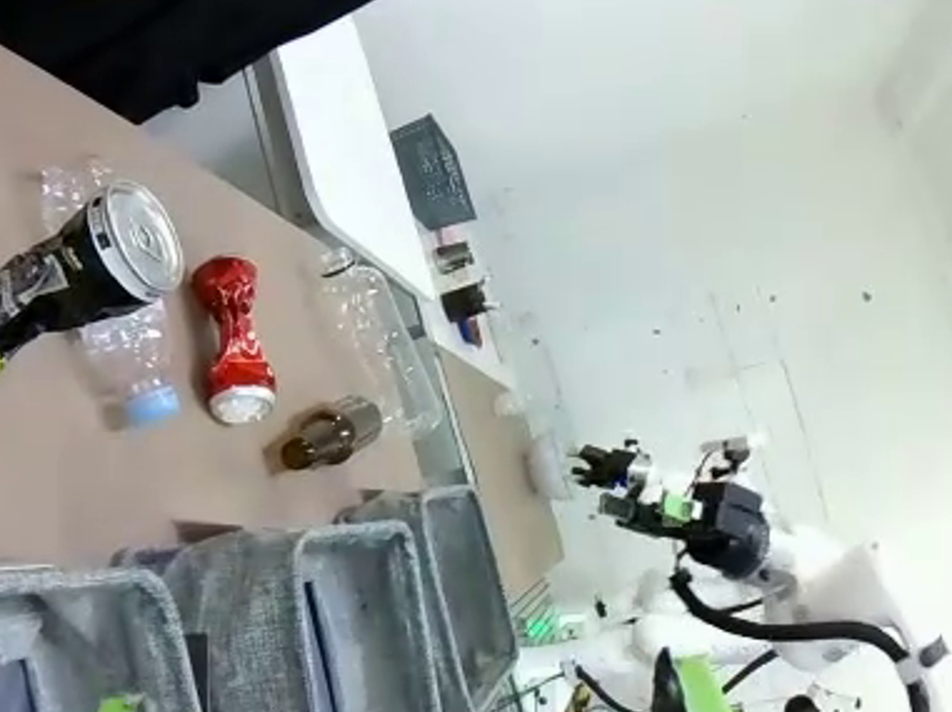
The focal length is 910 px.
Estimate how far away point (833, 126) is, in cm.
300.6
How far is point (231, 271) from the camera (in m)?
0.690
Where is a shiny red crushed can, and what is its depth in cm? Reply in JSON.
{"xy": [238, 336], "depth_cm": 68.2}
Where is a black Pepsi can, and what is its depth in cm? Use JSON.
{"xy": [61, 283], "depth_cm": 37.1}
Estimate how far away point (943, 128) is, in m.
2.660
